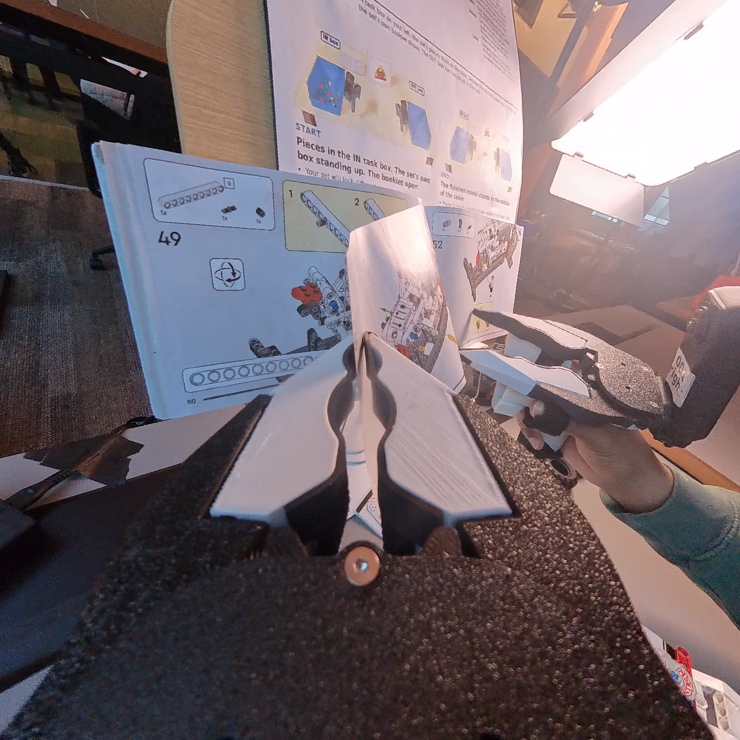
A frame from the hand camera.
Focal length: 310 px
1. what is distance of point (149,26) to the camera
roughly 2177 millimeters
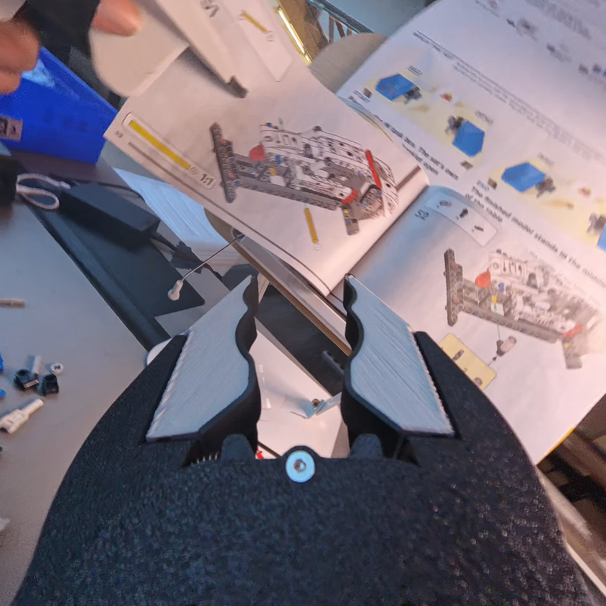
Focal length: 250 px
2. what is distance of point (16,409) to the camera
roughly 177 millimeters
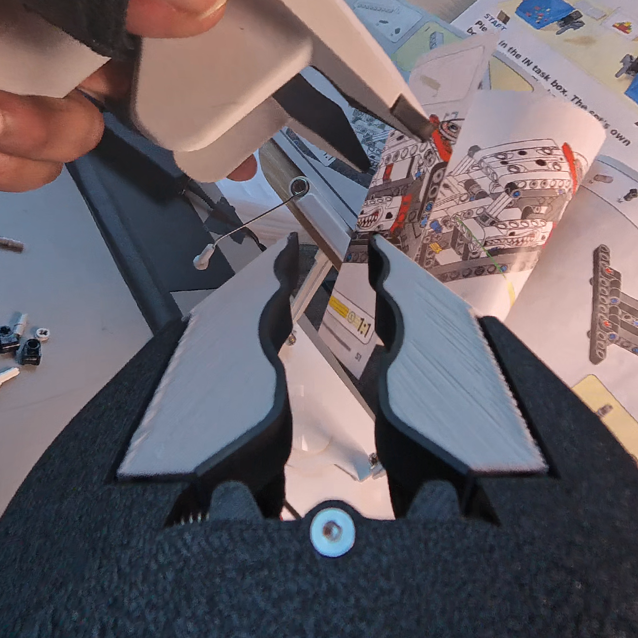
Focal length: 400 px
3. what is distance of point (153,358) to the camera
roughly 87 millimeters
